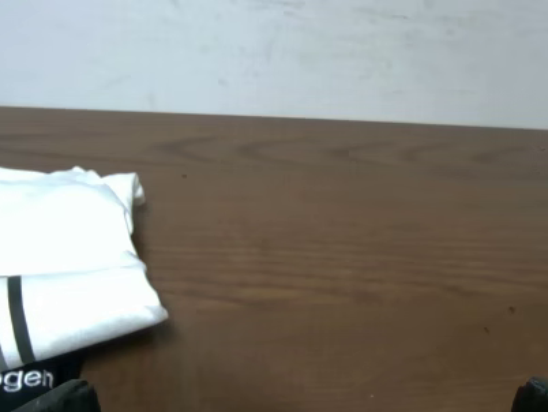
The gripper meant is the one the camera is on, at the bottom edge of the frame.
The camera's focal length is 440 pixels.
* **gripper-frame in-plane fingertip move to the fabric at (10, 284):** left: 15.0 centimetres, then down: 4.3 centimetres
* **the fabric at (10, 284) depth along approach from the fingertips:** 12.0 centimetres
